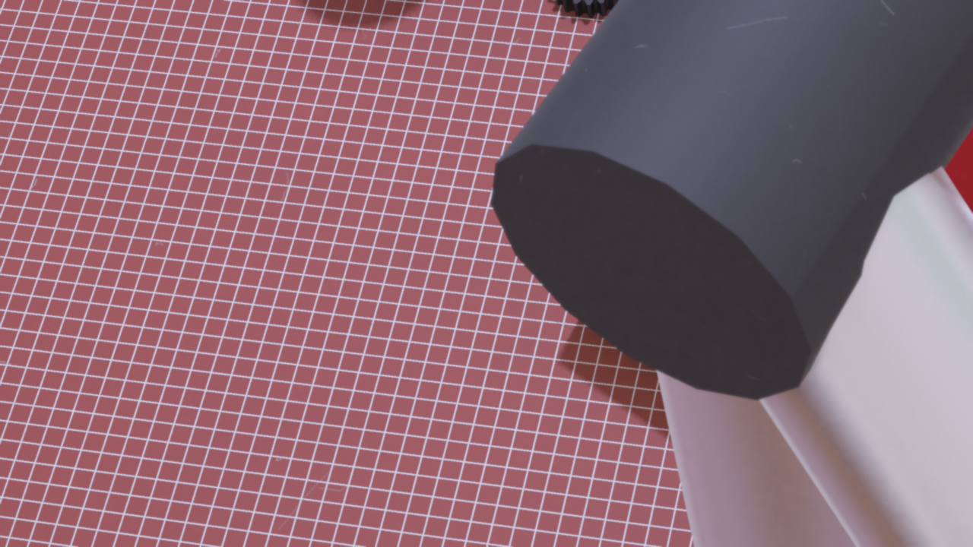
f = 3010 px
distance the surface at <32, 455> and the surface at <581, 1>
1.0ft
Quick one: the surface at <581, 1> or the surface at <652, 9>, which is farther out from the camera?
the surface at <581, 1>
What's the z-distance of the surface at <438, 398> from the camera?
4.1ft
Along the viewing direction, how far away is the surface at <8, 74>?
4.5ft
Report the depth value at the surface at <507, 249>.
4.2ft
